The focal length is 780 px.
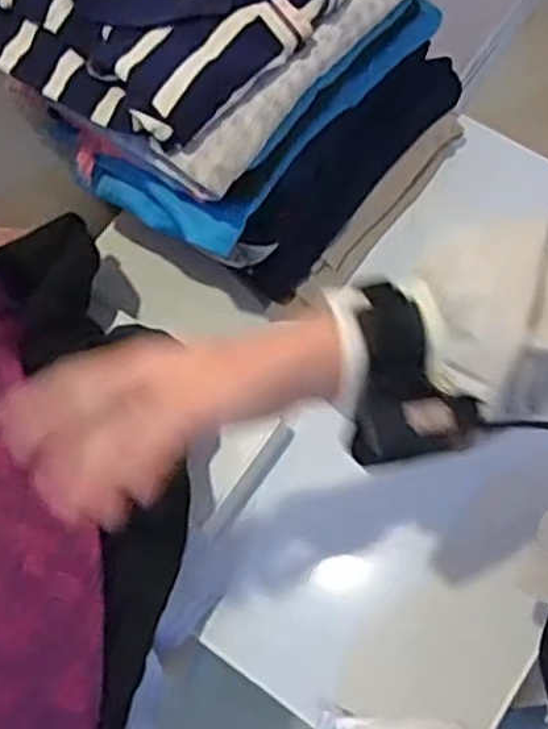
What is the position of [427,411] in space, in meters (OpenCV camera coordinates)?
(0.081, 0.024, 0.398)

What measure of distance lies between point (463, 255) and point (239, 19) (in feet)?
0.911

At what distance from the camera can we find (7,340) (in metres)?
0.623

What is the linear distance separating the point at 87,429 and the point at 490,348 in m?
0.211

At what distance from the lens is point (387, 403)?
0.395 meters

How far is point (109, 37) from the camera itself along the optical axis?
1.936ft

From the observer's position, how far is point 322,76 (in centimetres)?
60.8

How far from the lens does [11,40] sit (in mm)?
608

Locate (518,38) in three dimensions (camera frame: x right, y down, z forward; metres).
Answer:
(0.582, -0.767, 1.806)

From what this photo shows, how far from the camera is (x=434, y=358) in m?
0.410

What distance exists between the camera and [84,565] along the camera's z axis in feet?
1.874

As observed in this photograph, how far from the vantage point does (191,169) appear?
0.586 metres

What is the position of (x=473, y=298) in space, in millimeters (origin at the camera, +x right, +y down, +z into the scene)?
(101, -33, 383)

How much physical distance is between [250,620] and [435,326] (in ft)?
1.319

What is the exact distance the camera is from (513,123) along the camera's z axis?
189.6 cm
